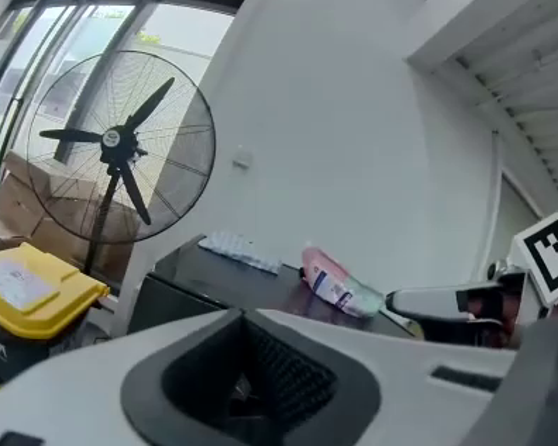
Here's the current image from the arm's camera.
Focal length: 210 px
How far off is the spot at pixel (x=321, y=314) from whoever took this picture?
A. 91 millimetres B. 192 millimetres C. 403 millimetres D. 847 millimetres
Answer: C. 403 millimetres
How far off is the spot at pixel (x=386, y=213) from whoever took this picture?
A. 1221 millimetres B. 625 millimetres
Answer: A. 1221 millimetres
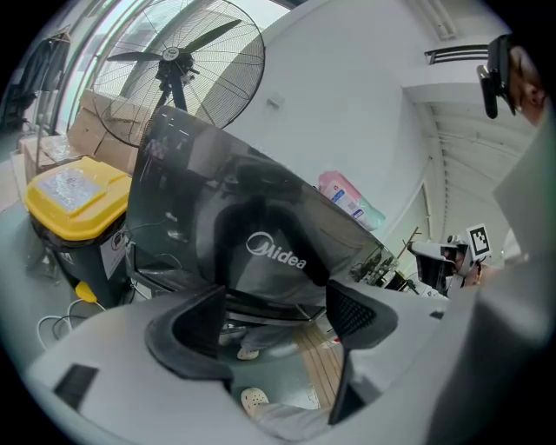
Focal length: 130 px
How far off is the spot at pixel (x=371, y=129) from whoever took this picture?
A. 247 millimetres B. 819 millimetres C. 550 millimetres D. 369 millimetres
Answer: B. 819 millimetres
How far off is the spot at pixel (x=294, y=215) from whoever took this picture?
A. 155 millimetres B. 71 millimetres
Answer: B. 71 millimetres
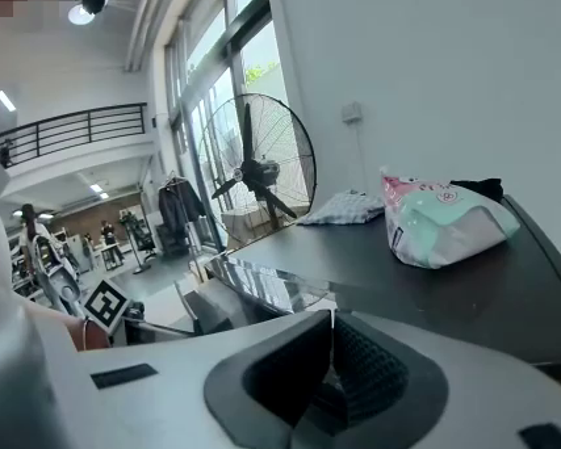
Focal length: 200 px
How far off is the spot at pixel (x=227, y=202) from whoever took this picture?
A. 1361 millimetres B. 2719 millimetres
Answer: B. 2719 millimetres
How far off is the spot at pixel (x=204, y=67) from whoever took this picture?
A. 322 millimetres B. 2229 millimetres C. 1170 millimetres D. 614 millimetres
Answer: B. 2229 millimetres
